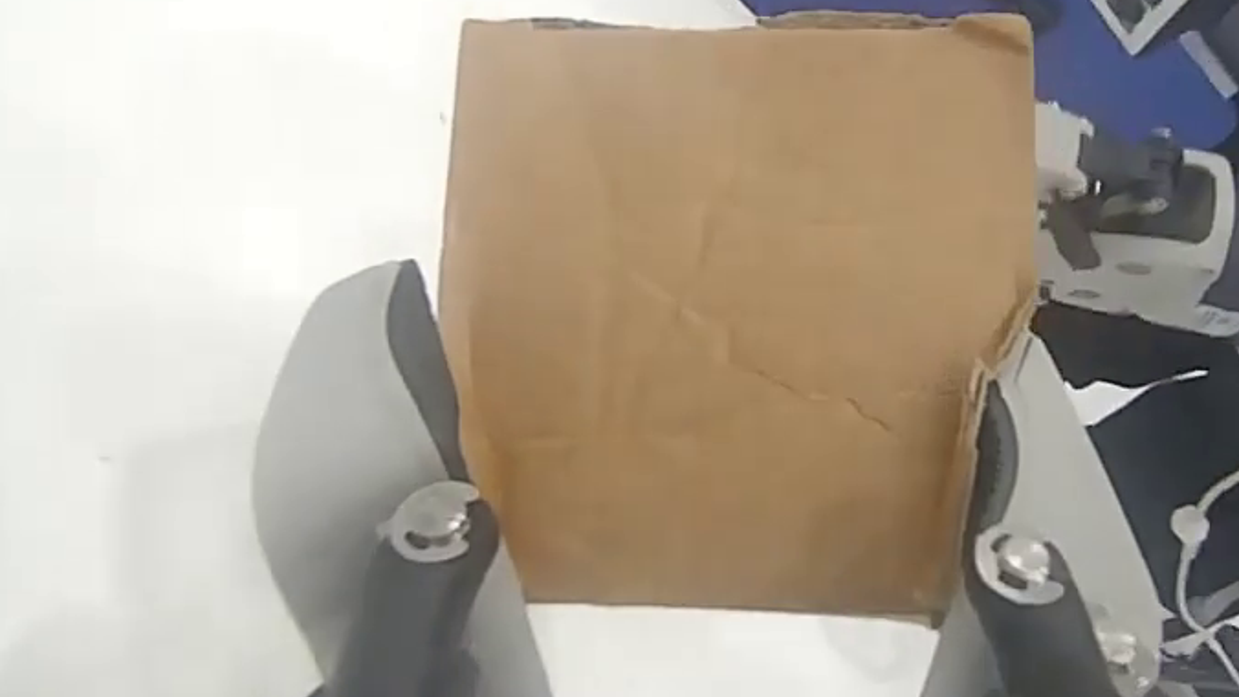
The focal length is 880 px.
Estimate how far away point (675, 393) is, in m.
0.118
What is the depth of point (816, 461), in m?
0.117
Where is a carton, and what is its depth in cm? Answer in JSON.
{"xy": [737, 303], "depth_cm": 11.8}
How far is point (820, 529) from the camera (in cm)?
11.7
